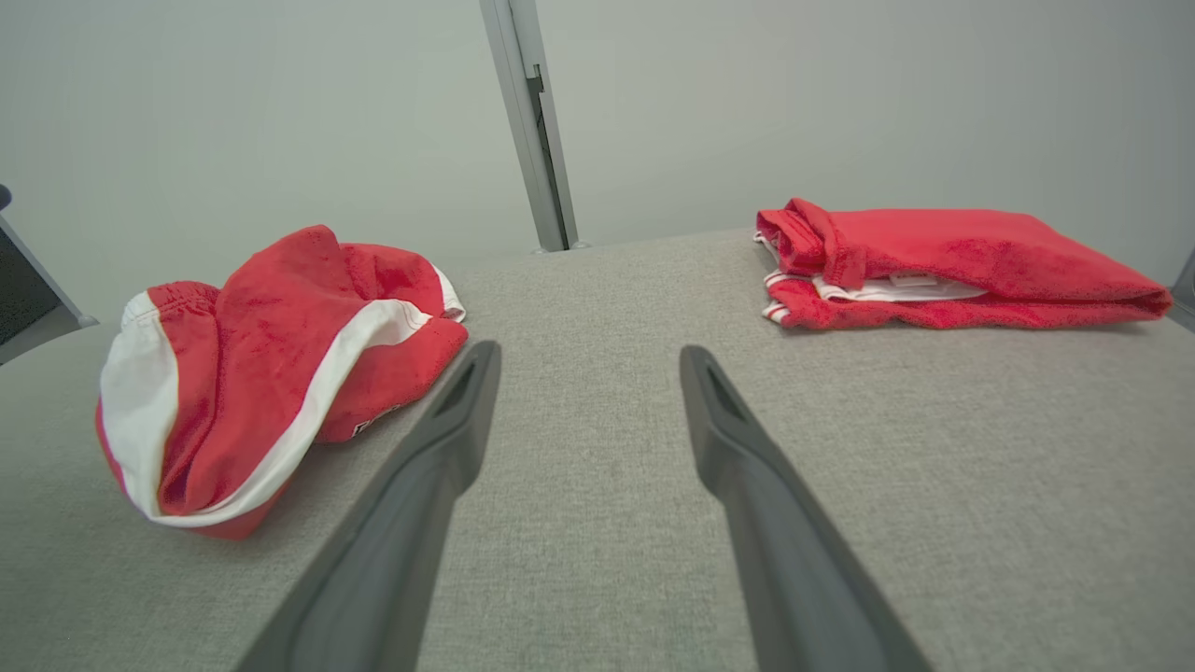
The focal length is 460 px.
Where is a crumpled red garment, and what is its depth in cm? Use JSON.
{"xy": [281, 365], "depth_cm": 22.1}
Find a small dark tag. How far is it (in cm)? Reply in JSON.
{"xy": [366, 428], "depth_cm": 25.6}
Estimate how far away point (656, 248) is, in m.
0.415
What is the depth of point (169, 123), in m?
0.673
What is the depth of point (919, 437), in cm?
20.2
